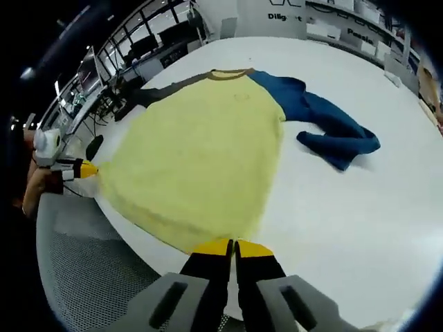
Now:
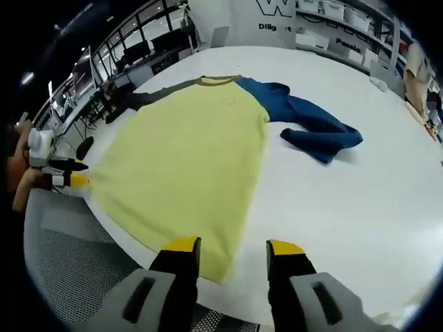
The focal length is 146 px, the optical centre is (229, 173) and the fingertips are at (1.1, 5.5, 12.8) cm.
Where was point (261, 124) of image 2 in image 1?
[277, 123]
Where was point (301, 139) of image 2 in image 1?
[317, 143]
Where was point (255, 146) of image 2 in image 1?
[270, 146]
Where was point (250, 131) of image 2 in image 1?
[264, 130]
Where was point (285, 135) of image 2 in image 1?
[301, 138]
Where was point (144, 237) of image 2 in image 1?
[160, 236]
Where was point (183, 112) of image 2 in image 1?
[194, 109]
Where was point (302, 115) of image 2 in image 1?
[319, 114]
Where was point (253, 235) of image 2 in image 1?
[268, 236]
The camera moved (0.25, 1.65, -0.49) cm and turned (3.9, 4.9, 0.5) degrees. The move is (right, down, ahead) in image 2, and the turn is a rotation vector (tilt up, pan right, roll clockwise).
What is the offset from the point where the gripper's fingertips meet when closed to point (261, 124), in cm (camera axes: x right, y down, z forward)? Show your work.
In image 1: (277, 123)
Lens distortion: too large to triangulate
Depth by eye ≈ 22.3 cm
Right of the camera ≈ 5.3 cm
Down from the camera ≈ -7.8 cm
From the fingertips = (right, down, depth) - fingertips = (5.3, -7.8, 22.3) - (1.1, 5.5, 12.8) = (4.2, -13.3, 9.5) cm
Would closing now pinch that exact spot? no
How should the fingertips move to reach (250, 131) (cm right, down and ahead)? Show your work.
In image 1: (264, 130)
Lens distortion: small
With the camera's turn undone = (264, 130) rotated by (-3.9, -4.9, -0.5) degrees = (250, 141)
Parallax in y = 141 - 131 = 10 px
Pixels from centre = 141 - 173 = -32 px
Depth = (focal length · move down - pixels from centre · move ahead) / parallax = (146 · 1.65 - (-32) · (-0.49)) / 10 = (240.9 - 15.68) / 10 = 225.22 / 10 = 22.5 cm
Right of the camera = (x - centre x) · depth / focal length = (250 - 229) · 22.5 / 146 = 3.2 cm
Down from the camera = (y - centre y) · depth / focal length = (131 - 173) · 22.5 / 146 = -6.5 cm
From the fingertips = (right, down, depth) - fingertips = (3.2, -6.5, 22.5) - (1.1, 5.5, 12.8) = (2.1, -12.0, 9.7) cm
Would closing now pinch that exact spot? no
